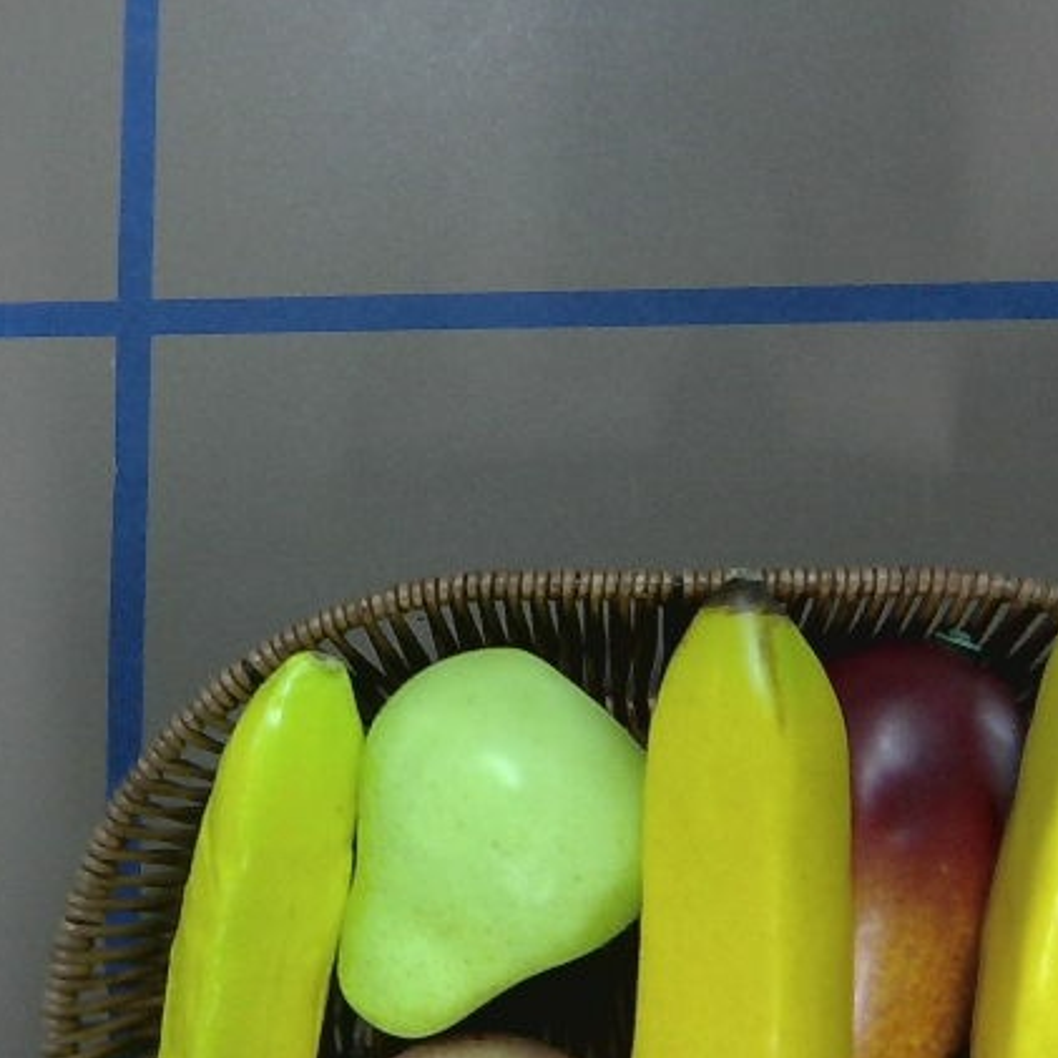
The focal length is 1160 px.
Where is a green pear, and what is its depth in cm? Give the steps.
Position in the image: (498, 805)
Opposite edges: (479, 1005), (524, 651)
Size in the image = sqrt((524 - 479)**2 + (1005 - 651)**2) = 357 px
Real size ~ 7.6 cm
Depth = focal length * real size / size in the image = 1160 * 7.6 / 357 = 24.7 cm
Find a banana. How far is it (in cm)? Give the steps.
Position in the image: (745, 993)
Opposite edges: (644, 828), (847, 832)
Size in the image = sqrt((847 - 644)**2 + (832 - 828)**2) = 203 px
Real size ~ 3.8 cm
Depth = focal length * real size / size in the image = 1160 * 3.8 / 203 = 21.7 cm
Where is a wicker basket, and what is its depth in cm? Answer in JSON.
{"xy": [604, 627], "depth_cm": 28.2}
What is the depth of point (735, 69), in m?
0.316
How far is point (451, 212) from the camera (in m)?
0.321
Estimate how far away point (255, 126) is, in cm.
32.7
